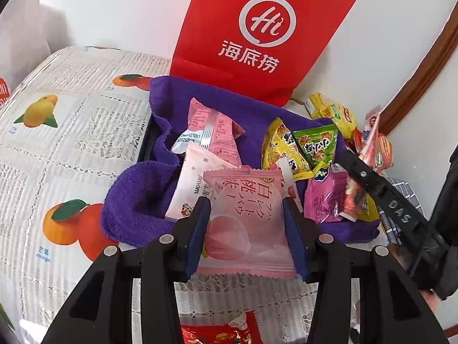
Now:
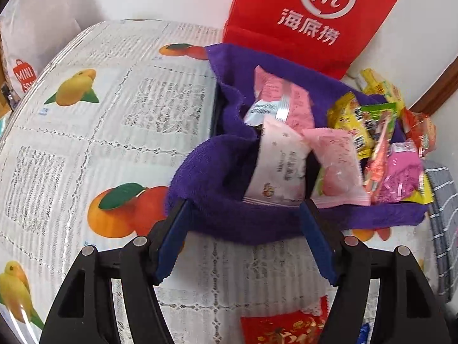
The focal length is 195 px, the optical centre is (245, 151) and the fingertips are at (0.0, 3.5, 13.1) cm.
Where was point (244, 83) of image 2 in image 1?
[179, 114]
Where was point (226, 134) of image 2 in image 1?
[152, 160]
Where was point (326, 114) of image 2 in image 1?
[262, 140]
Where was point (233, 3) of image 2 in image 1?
[179, 36]
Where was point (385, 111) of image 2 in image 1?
[325, 133]
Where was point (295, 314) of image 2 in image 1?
[222, 326]
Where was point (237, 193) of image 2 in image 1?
[160, 212]
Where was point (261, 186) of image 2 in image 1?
[180, 206]
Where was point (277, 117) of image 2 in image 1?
[201, 145]
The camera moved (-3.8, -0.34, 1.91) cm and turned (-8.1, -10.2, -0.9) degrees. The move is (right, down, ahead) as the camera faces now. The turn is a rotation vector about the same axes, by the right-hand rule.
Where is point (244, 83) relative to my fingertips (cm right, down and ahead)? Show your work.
Same point in image 1: (179, 114)
Lens distortion: too large to triangulate
Estimated depth ≈ 22.9 cm
Right of the camera ≈ -0.2 cm
Down from the camera ≈ -8.3 cm
Offset = (right, down, depth) - fingertips = (-0.2, -8.3, 22.9) - (0.0, 3.5, 13.1) = (-0.2, -11.8, 9.8) cm
If I closed now, would that point be between the fingertips? no
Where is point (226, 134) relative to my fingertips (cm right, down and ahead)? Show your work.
Same point in image 1: (152, 160)
Lens distortion: too large to triangulate
Estimated depth ≈ 15.0 cm
Right of the camera = (x - centre x) · depth / focal length = (226 - 245) · 15.0 / 195 = -1.5 cm
Down from the camera = (y - centre y) · depth / focal length = (134 - 151) · 15.0 / 195 = -1.3 cm
Offset = (right, down, depth) - fingertips = (-1.5, -1.3, 15.0) - (0.0, 3.5, 13.1) = (-1.5, -4.8, 1.9) cm
If I closed now, would that point be between the fingertips? no
